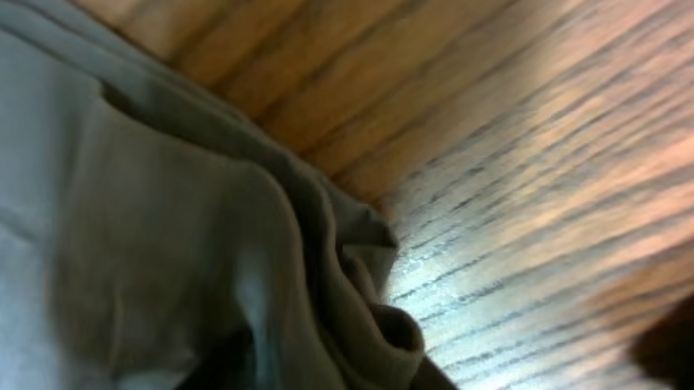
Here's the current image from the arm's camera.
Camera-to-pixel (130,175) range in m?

0.085 metres

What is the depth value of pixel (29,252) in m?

0.090 metres

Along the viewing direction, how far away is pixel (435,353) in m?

0.113 metres

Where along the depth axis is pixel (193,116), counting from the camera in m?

0.082 metres

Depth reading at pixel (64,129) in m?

0.081 metres

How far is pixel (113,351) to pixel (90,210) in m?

0.033 metres

